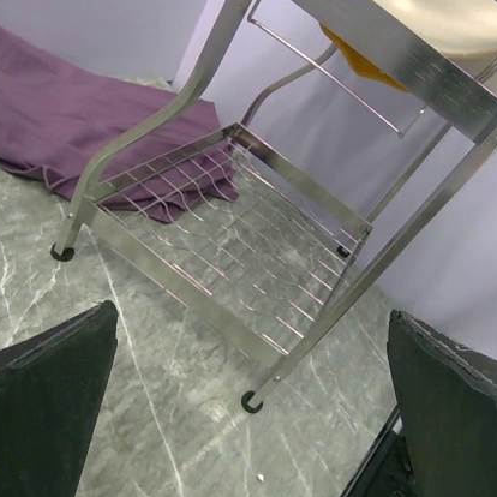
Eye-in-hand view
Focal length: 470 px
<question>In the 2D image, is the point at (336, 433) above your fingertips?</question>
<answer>no</answer>
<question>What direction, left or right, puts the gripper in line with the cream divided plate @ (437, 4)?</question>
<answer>right</answer>
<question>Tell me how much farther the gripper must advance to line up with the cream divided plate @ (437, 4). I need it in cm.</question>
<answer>23.4 cm</answer>
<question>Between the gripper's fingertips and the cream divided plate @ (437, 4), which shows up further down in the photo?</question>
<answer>the gripper's fingertips</answer>
